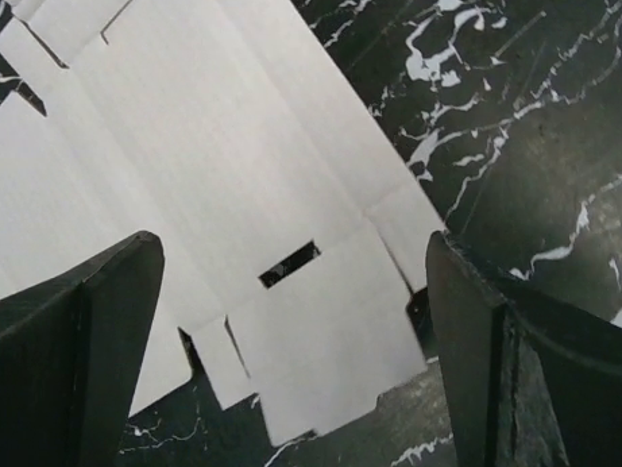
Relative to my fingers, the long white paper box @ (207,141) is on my left.
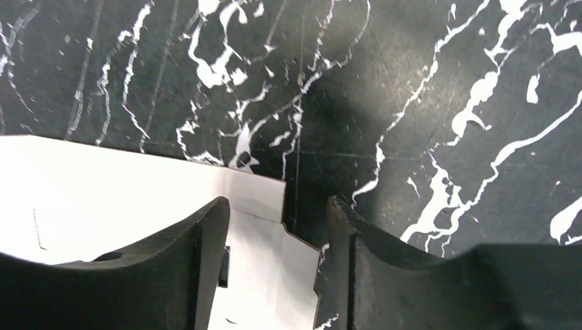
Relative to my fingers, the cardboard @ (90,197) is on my left.
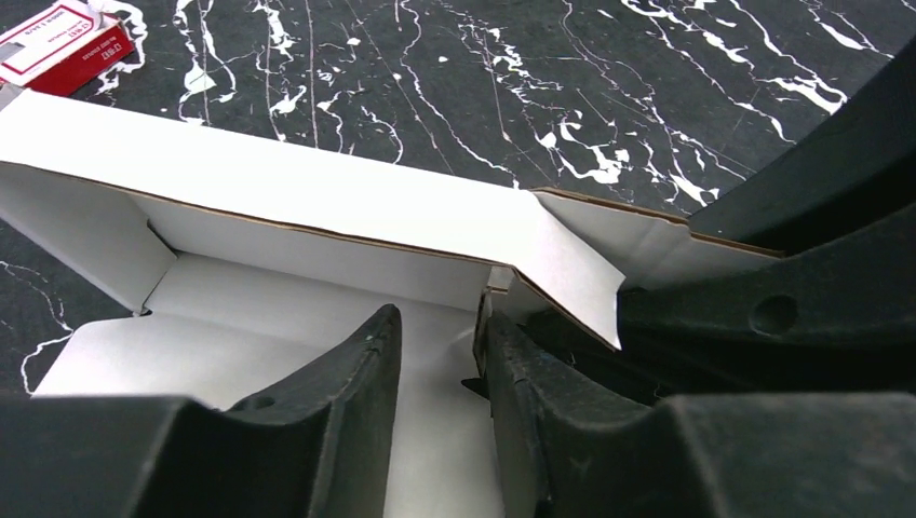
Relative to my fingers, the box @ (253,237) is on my left.
